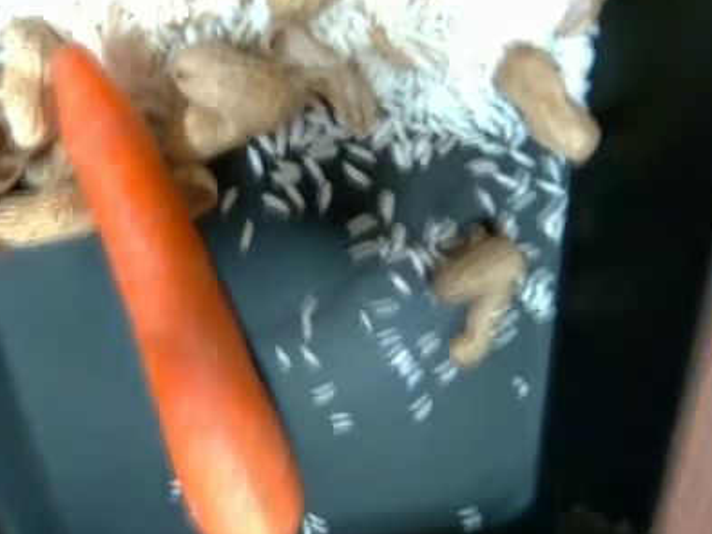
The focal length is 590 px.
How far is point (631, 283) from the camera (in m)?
0.134
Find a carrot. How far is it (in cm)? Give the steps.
Position in the image: (225, 440)
Endpoints: (131, 321), (221, 288)
Size in pixels = √((221 − 131)² + (321 − 288)²) = 96 px
Actual size ≈ 2.0 cm
Distance from the camera = focal length × actual size / size in pixels = 590 × 2.0 / 96 = 12.3 cm
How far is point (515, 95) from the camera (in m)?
0.131
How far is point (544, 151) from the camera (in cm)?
14.0
